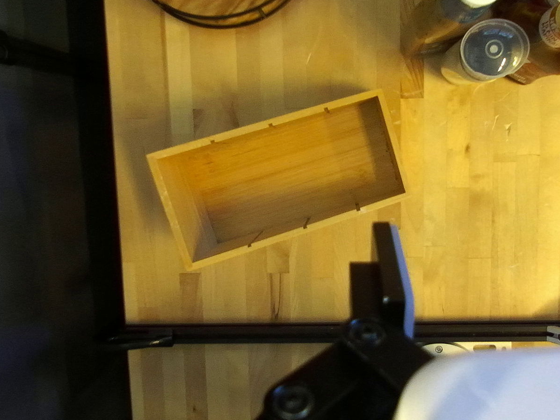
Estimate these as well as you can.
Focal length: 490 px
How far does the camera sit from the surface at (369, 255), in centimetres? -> 61.1
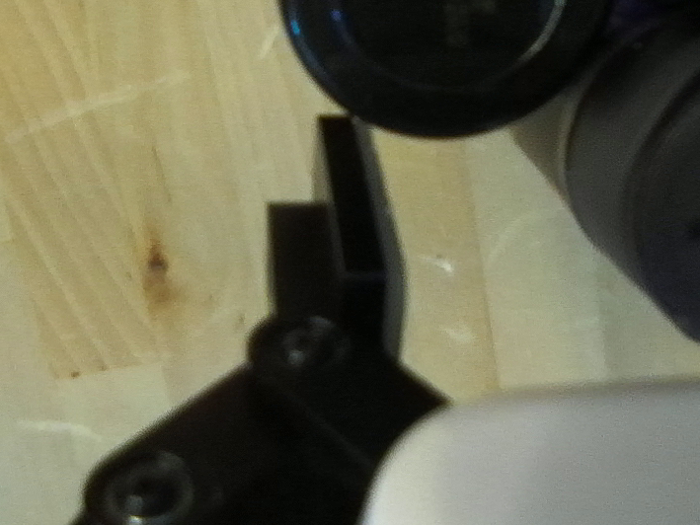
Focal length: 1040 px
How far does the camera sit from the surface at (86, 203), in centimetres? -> 25.4
